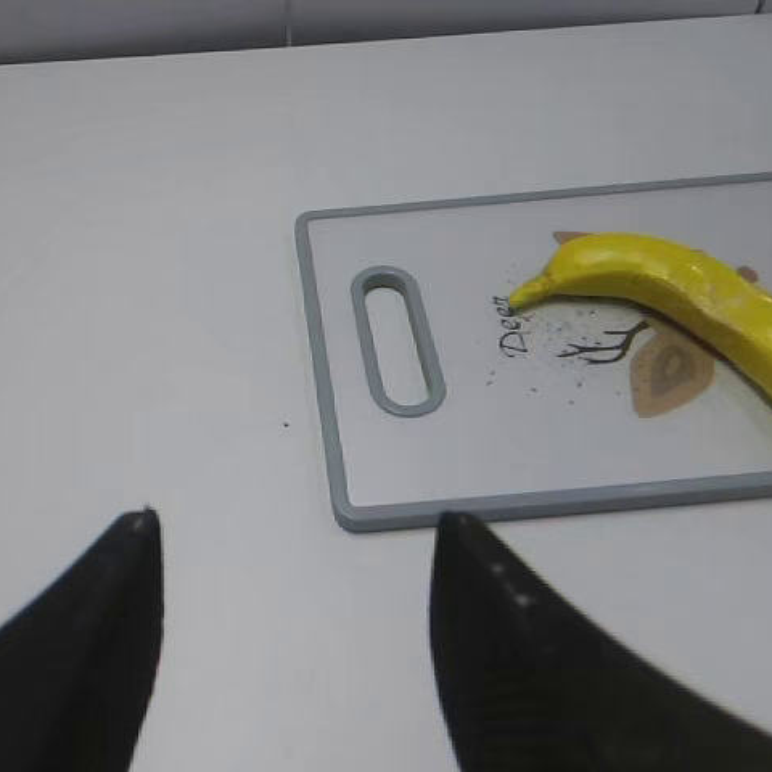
(1) How far do I shift left or right to line up with the board at (319, 388) (mm)?
Solution: 16 millimetres right
(2) Would the hand remain short of the board at (319, 388) following a 700 millimetres forward move along its axis?
Solution: nope
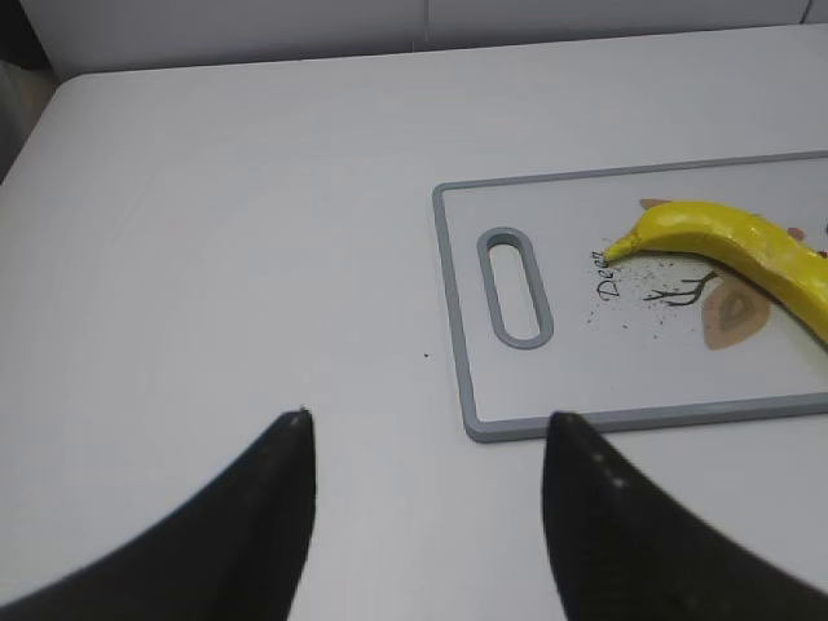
(3) How far do I shift left or right to line up with the banana at (730, 239) (mm)?
Solution: 205 millimetres right
(4) Would the hand remain short of the banana at (730, 239) following a 230 millimetres forward move along its axis?
Solution: yep
